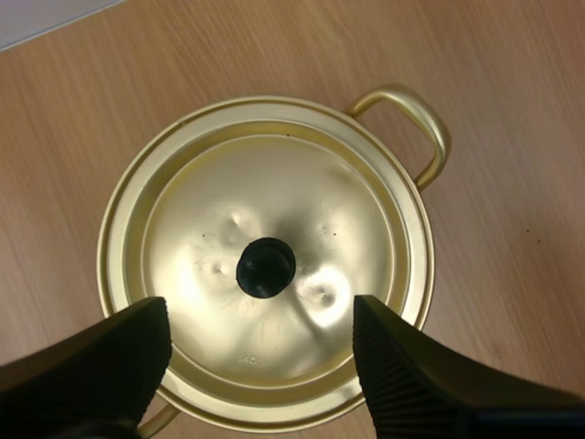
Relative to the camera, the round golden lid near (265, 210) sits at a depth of 17.8cm.
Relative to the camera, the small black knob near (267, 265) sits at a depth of 15.2cm.
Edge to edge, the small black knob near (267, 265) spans 2.7cm.
